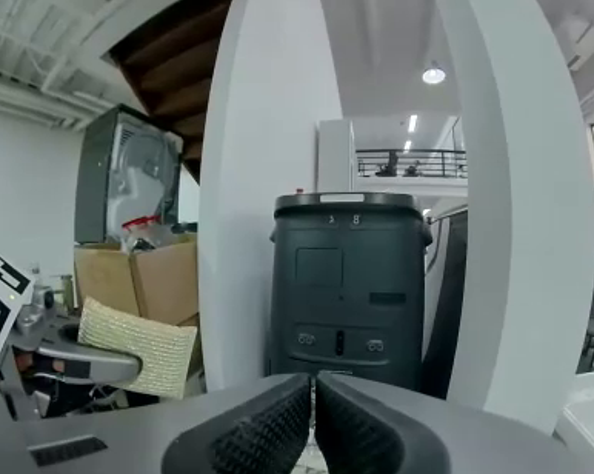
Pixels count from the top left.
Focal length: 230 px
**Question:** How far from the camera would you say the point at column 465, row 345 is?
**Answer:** 0.486 m.

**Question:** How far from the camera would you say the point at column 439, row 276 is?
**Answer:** 0.999 m.

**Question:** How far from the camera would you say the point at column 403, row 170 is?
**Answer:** 5.471 m.

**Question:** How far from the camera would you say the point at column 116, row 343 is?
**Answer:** 0.201 m.

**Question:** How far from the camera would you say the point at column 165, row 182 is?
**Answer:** 1.611 m.

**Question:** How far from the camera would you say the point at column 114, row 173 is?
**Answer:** 1.254 m.

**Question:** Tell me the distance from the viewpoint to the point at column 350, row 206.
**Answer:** 0.720 m.

